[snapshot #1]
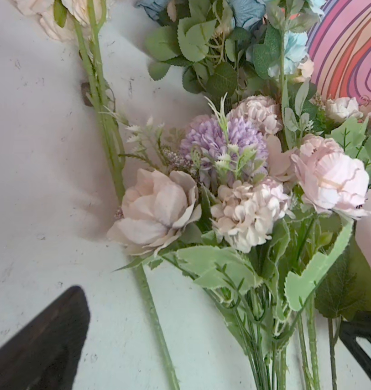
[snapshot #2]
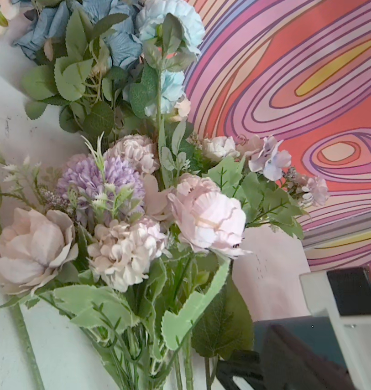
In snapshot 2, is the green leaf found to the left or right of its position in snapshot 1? left
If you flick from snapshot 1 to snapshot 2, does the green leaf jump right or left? left
